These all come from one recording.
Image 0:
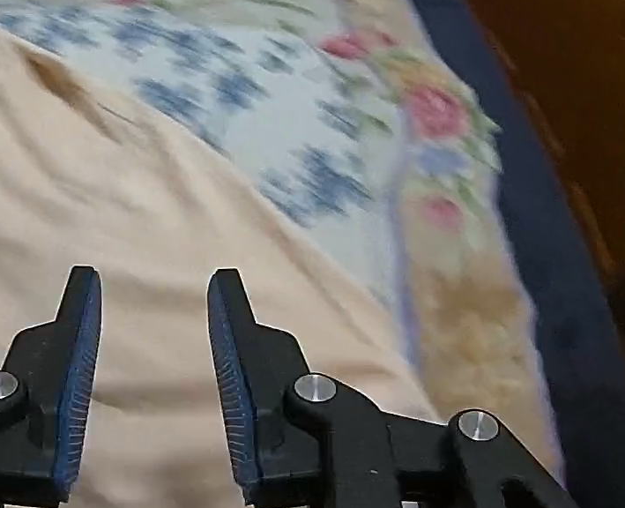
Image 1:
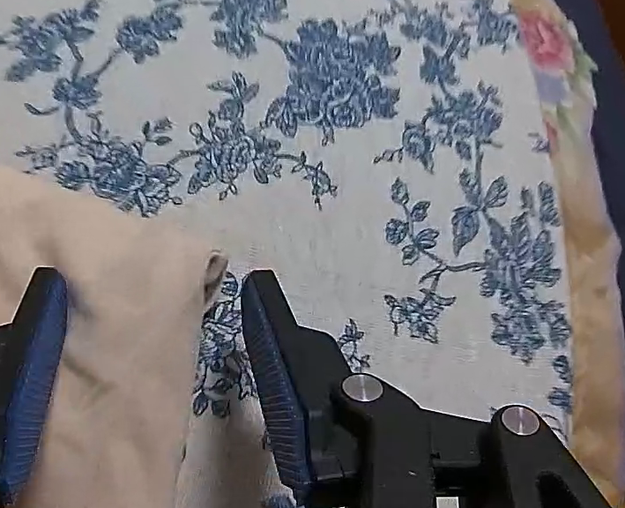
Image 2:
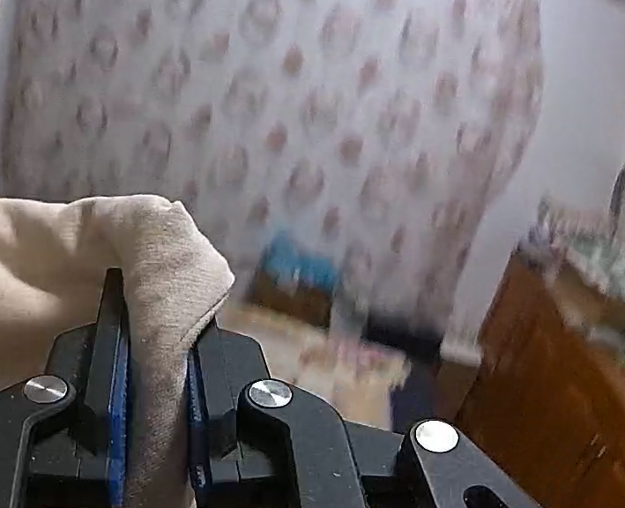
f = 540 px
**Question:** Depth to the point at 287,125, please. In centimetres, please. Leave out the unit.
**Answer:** 218.8

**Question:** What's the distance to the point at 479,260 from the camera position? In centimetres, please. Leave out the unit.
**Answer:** 235.9

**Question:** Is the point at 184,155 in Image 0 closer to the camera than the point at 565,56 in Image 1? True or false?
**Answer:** True.

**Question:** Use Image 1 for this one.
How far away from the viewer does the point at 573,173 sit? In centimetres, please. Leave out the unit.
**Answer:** 60.9

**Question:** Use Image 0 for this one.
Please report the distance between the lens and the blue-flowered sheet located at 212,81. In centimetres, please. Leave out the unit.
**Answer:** 30.2

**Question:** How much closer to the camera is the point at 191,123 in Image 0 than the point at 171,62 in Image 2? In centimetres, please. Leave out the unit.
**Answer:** 182.6

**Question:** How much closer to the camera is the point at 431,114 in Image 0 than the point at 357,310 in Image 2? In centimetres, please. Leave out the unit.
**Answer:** 158.4

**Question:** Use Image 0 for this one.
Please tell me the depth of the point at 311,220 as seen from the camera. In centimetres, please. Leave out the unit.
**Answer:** 25.3

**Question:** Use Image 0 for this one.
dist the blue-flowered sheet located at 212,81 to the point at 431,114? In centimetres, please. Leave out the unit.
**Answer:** 55.0

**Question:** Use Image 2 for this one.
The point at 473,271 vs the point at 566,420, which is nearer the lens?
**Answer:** point at 566,420

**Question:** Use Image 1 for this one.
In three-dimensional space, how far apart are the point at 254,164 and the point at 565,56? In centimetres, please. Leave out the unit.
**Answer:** 72.6

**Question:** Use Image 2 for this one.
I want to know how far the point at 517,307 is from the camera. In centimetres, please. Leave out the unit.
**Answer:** 215.5

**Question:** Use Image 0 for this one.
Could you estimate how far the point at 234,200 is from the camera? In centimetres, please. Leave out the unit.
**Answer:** 24.8

